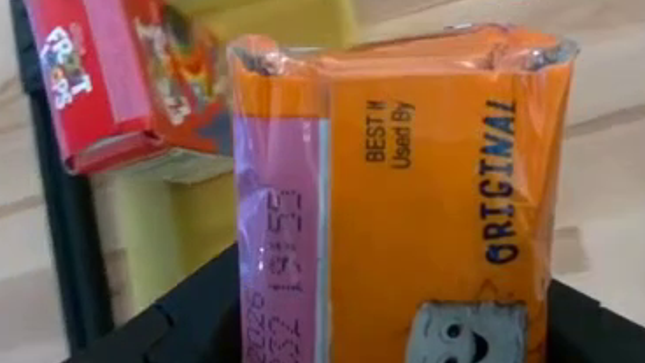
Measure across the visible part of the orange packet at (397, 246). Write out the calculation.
Real span ≈ 3.5 cm
Opposite edges: (240, 250), (549, 244)
Span in the image = sqrt((549 - 240)^2 + (250 - 244)^2) = 309 px
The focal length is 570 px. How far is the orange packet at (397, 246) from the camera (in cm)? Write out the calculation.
Depth = focal length * real span / span in the image = 570 * 3.5 / 309 = 6.5 cm
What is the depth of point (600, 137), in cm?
28.9
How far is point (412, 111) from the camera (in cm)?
6.0
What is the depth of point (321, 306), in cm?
6.3
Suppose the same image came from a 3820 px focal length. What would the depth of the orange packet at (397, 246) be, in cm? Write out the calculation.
Depth = focal length * real span / span in the image = 3820 * 3.5 / 309 = 43.3 cm
